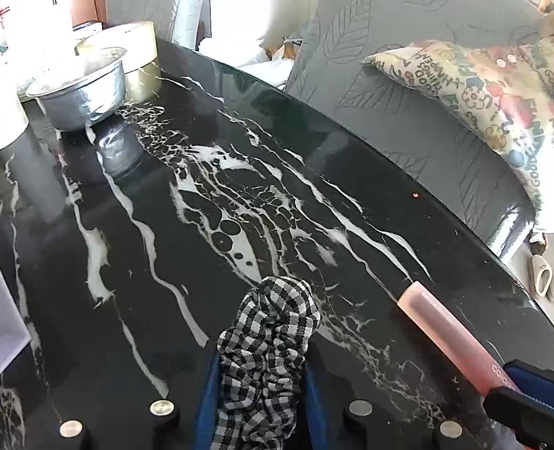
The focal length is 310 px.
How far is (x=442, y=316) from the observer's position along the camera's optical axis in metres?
0.12

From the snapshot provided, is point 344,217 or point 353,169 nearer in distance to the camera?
point 344,217

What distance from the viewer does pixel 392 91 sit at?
345 mm

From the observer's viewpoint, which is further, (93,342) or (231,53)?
(231,53)

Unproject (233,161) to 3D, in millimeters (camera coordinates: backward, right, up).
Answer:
(-202, -28, 43)

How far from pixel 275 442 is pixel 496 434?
12.1cm

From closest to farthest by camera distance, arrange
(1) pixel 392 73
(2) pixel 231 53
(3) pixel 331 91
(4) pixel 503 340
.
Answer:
(4) pixel 503 340
(1) pixel 392 73
(3) pixel 331 91
(2) pixel 231 53

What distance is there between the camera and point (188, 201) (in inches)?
6.96

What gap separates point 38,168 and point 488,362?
32.7 cm

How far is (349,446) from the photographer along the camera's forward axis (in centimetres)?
6.0

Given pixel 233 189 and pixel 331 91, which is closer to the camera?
pixel 233 189

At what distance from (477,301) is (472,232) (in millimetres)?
58

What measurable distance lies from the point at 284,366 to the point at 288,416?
0.02 meters

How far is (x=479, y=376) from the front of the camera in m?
0.10

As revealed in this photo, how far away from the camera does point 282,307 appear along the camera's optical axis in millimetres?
103

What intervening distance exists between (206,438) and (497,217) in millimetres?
352

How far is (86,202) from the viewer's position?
0.17 metres

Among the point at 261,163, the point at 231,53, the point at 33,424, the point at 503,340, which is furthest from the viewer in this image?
the point at 231,53

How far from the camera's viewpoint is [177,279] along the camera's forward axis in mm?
144

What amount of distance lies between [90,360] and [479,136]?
334 millimetres

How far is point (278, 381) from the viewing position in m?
0.09

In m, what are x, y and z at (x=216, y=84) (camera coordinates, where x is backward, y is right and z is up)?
(-0.281, -0.058, 0.143)

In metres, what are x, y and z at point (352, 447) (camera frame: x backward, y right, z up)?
(-0.060, 0.020, -0.054)
